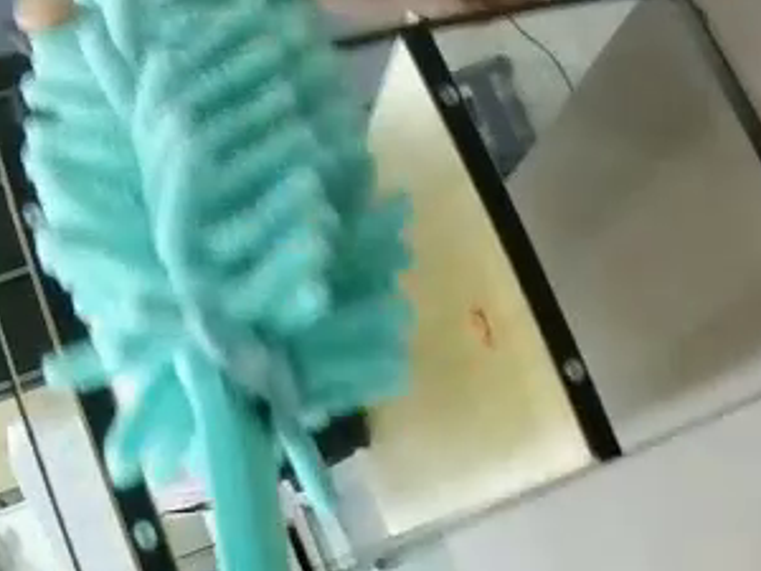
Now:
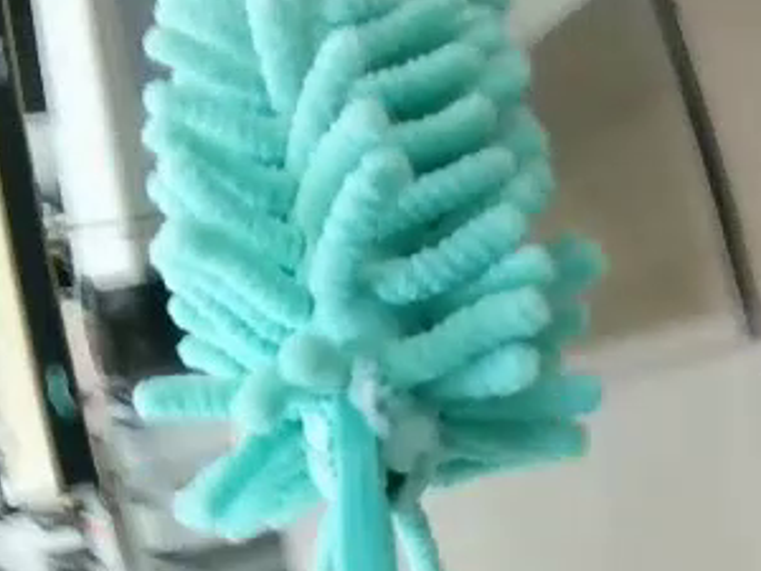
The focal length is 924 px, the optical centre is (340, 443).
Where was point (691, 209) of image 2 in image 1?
out of view
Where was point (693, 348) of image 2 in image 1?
out of view
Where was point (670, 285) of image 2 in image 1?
out of view
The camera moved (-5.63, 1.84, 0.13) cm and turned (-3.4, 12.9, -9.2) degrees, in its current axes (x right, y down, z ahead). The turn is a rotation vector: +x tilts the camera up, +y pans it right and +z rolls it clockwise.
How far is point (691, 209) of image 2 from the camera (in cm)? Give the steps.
Match in image 1: out of view, so can't triangulate
Depth ~ 50.2 cm
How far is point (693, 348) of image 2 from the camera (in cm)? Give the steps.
Match in image 1: out of view, so can't triangulate
Depth ~ 53.3 cm
